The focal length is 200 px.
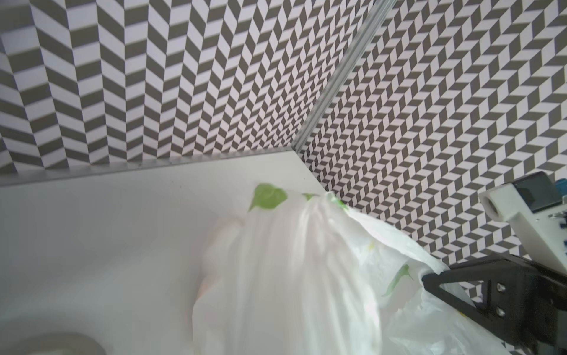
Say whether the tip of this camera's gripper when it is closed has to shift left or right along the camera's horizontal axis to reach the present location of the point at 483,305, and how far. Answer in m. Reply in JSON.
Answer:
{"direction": "right", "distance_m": 0.182}

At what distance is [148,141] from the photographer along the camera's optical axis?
1.202 feet

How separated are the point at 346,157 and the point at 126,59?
0.57 metres

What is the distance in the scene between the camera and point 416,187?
22.93 inches

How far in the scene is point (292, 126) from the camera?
2.144 ft

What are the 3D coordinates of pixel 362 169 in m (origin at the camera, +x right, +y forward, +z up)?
(0.204, 0.653, 0.068)

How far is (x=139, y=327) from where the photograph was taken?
25.6cm

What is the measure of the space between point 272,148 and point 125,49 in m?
0.43

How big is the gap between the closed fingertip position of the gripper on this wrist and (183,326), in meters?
0.28

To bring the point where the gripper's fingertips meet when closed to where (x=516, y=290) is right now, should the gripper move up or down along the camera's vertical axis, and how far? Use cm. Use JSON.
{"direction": "down", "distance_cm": 2.8}

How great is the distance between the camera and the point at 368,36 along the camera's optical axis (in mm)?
526

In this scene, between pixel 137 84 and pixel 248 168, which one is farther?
pixel 248 168

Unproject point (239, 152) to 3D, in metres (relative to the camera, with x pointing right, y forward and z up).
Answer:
(-0.174, 0.560, 0.102)

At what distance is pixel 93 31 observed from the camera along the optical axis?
234 millimetres

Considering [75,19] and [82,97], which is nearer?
[75,19]

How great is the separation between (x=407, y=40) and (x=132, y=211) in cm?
69.6

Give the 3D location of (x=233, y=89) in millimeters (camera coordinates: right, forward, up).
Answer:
(-140, 409, 198)

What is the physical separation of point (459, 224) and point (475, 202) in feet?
0.23

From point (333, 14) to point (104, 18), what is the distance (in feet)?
1.32

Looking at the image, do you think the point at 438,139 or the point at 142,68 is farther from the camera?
the point at 438,139

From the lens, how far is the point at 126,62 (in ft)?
0.89

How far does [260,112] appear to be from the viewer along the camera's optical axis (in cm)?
51.0

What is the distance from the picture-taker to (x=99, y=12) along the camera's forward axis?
8.90 inches

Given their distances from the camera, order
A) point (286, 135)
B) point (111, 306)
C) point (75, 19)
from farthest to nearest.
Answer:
point (286, 135), point (111, 306), point (75, 19)

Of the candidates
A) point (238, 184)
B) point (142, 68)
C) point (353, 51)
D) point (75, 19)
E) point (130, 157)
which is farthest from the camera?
point (353, 51)

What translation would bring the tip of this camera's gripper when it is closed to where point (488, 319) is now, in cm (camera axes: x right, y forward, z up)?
(17.6, 9.0, -6.1)

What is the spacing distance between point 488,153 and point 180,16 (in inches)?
26.13
